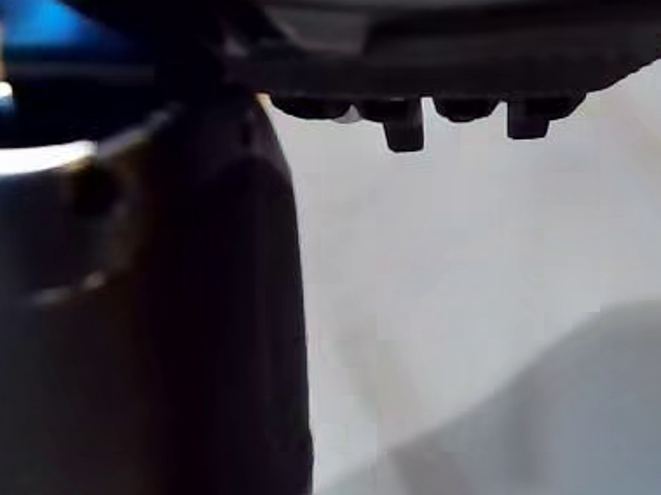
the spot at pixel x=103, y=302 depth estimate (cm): 5.1
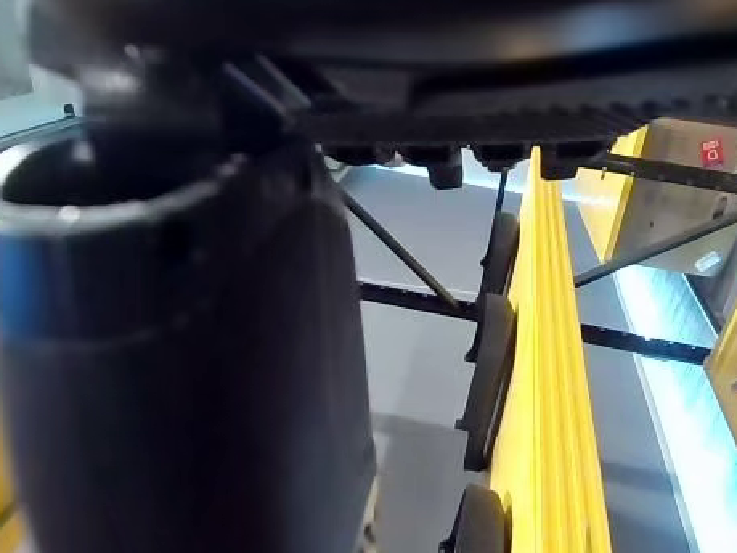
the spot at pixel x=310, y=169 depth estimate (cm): 6.5
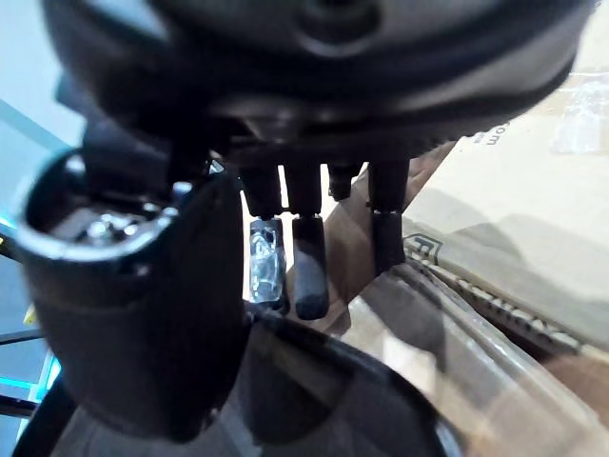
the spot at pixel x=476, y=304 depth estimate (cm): 11.0
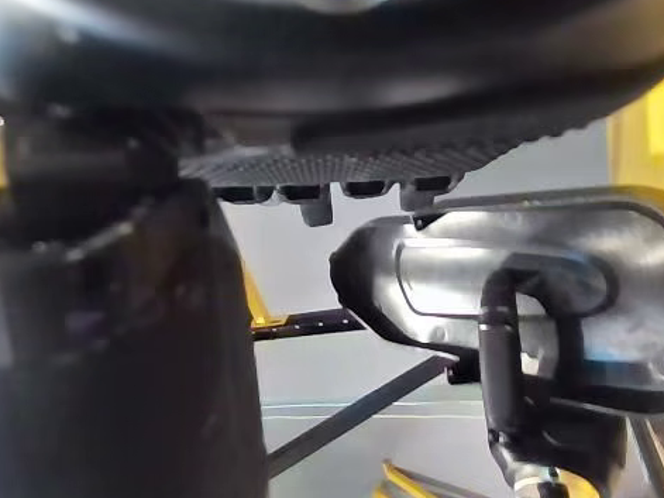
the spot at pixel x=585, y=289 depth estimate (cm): 27.9
